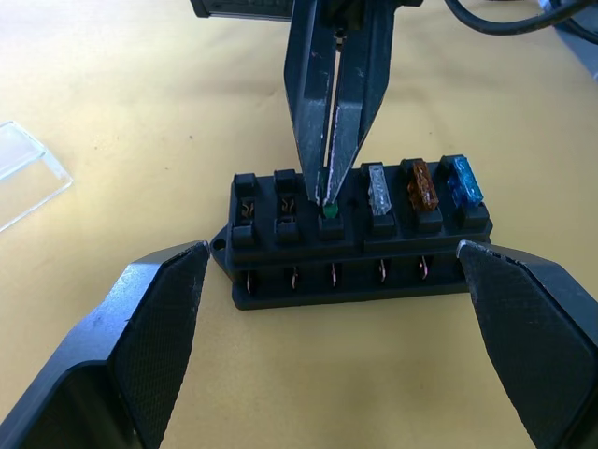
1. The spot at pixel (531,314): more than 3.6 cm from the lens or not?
Yes.
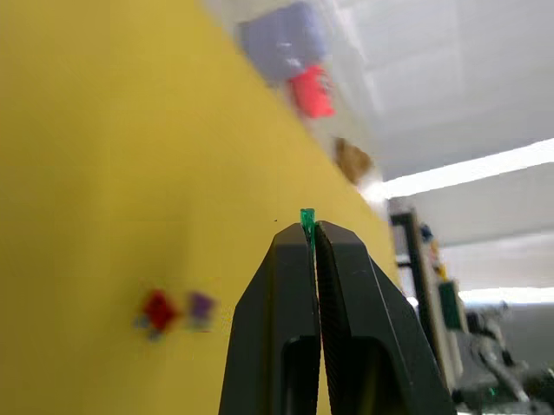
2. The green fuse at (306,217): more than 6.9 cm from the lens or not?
Yes.
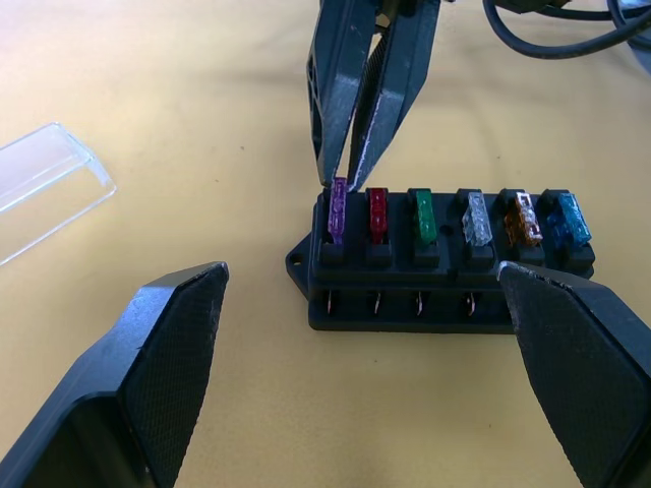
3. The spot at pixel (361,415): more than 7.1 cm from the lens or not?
Yes.
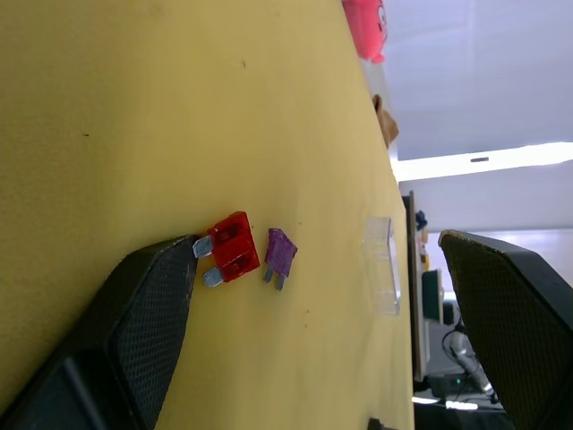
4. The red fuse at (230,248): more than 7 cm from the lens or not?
Yes.
